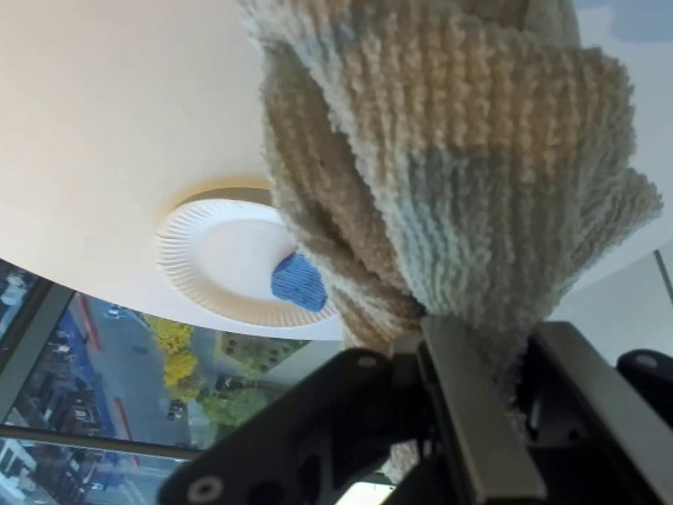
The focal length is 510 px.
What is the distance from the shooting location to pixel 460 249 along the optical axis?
115 millimetres

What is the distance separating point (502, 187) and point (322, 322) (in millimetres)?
620

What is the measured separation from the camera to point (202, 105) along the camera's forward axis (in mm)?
462

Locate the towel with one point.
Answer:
(459, 174)

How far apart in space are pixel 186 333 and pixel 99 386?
636 mm

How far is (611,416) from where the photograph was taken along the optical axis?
0.279 ft

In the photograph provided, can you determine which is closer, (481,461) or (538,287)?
(481,461)

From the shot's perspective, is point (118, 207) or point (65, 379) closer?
point (118, 207)

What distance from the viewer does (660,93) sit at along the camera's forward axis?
0.396m

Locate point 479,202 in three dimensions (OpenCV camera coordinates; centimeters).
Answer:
(3.1, -1.1, 11.0)

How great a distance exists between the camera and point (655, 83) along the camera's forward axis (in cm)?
39.0

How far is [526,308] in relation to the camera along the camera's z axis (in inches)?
4.63

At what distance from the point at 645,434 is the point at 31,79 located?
1.698 ft

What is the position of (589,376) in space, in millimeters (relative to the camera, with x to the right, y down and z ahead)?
(50, 24, 98)

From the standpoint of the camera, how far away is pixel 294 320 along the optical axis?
0.715 meters

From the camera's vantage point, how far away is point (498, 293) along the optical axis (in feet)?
0.384

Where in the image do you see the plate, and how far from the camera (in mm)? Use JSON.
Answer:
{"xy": [229, 259], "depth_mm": 625}

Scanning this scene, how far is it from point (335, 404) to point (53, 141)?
1.659 feet

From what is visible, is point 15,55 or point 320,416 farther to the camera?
point 15,55
